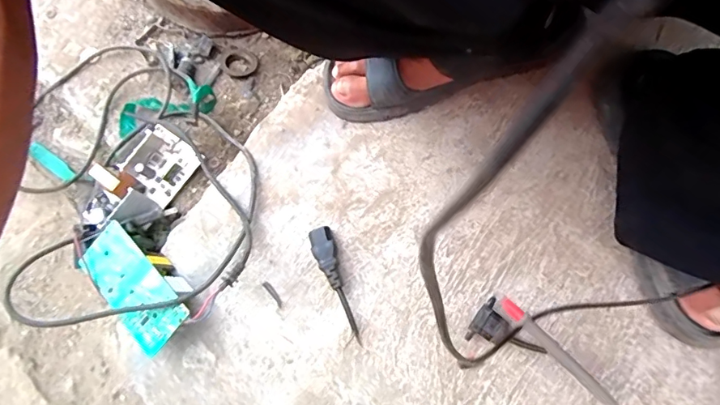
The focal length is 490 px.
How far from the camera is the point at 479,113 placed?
1.695 feet

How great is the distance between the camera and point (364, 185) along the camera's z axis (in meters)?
0.518

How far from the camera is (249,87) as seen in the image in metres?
0.651

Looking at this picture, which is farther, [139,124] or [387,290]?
[139,124]

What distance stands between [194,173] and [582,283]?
455 millimetres

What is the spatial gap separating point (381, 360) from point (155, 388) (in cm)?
24.2

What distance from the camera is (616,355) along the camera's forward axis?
1.490 ft

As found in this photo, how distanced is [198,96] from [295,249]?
23.8 centimetres

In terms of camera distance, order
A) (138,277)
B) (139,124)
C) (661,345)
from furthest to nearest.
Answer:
(139,124)
(138,277)
(661,345)

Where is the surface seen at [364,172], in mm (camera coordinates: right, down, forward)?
(4, -32, 523)

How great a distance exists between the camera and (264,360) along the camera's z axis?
0.491m

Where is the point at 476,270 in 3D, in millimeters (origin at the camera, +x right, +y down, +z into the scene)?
(115, 68, 480)

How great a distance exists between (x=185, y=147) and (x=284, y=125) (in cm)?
14.3

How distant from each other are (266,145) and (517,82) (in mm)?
282

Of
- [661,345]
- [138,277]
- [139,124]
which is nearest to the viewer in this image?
[661,345]

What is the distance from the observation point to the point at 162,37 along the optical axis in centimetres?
67.9

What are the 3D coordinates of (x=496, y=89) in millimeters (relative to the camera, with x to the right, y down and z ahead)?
(147, -121, 520)

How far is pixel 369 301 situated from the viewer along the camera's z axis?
1.584 ft

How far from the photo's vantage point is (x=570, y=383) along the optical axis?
449 millimetres

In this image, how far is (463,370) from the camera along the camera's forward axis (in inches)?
18.11

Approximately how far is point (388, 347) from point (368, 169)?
0.184 metres

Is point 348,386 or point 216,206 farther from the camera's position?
point 216,206

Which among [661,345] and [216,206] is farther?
[216,206]
